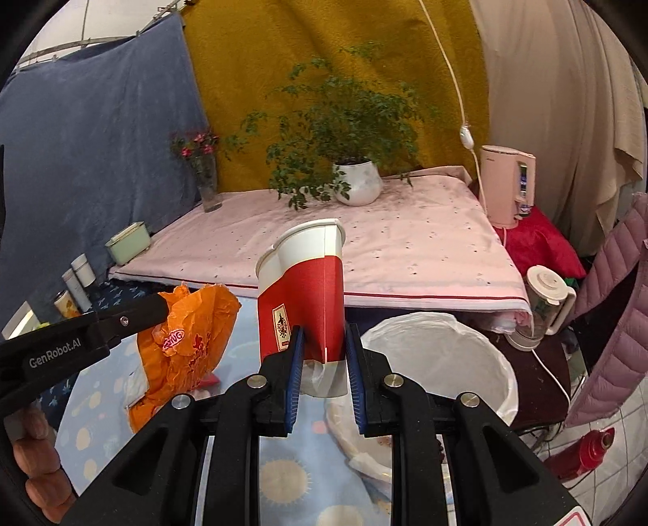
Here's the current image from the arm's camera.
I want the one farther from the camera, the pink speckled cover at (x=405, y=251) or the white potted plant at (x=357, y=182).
the white potted plant
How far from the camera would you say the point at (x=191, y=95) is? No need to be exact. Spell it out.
eighty-three centimetres
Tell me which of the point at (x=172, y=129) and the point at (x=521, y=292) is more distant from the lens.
the point at (x=172, y=129)
